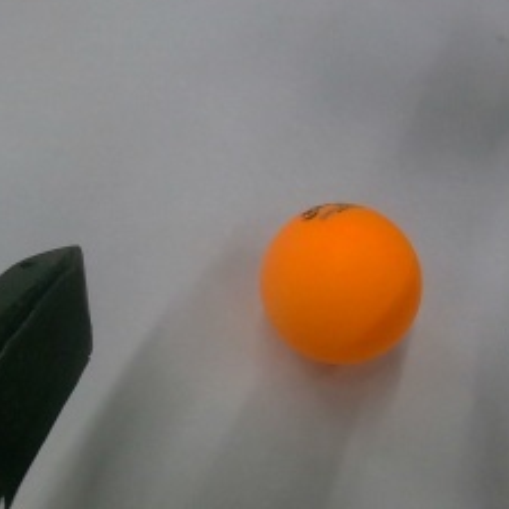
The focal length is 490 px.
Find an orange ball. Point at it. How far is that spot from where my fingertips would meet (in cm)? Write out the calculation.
Where the fingertips would meet: pixel (293, 270), depth ≈ 11.4 cm
Orange ball: pixel (340, 268), depth ≈ 10.9 cm
Forward = object depth - fingertip depth = 10.9 - 11.4 = -0.5 cm
Right of the fingertips ≈ 1.0 cm
Down from the fingertips ≈ -0.1 cm
Total distance = √(forward² + right² + down²) = √((-0.5)² + 1.0² + (-0.1)²) = 1.1 cm
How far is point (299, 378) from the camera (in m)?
0.131
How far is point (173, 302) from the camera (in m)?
0.139
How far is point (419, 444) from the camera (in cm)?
12.6
